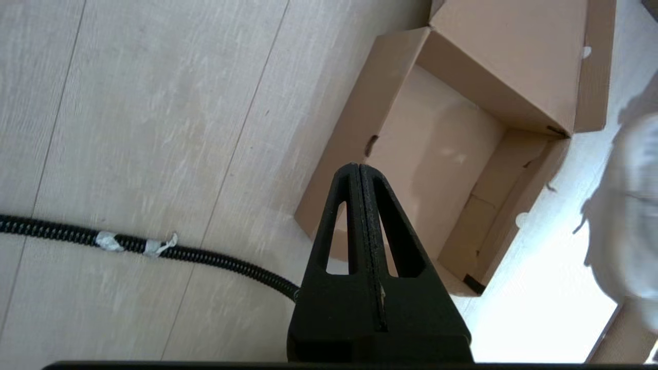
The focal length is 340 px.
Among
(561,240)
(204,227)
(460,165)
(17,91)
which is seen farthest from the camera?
(561,240)

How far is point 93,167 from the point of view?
442 millimetres

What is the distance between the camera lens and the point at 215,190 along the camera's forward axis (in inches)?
19.85

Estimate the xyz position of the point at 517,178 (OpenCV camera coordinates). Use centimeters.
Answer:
(33.8, -1.7, 58.9)

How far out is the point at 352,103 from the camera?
0.51 m

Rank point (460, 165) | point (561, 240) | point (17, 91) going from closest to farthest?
point (17, 91), point (460, 165), point (561, 240)

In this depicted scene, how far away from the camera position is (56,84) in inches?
15.87

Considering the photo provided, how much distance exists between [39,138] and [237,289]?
0.34m

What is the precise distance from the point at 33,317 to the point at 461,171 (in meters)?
0.72

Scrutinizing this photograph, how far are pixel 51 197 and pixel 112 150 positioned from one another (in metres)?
0.10

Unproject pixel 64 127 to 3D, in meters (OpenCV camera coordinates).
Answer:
(-0.329, -0.076, 0.418)

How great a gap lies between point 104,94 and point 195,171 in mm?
146

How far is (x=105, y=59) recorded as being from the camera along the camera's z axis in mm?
411

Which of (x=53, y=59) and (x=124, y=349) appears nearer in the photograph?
(x=53, y=59)

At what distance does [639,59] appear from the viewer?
71.7 cm

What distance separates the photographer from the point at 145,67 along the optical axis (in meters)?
0.43

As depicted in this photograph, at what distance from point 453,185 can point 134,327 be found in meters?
0.60

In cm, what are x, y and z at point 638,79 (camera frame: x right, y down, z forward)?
(69.4, -24.1, 73.6)

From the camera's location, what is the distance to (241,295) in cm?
56.8

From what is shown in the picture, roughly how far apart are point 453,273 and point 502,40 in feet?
1.35

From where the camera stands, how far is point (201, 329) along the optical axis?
561 mm

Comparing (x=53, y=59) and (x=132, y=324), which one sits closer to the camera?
(x=53, y=59)

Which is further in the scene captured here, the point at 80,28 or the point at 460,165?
the point at 460,165
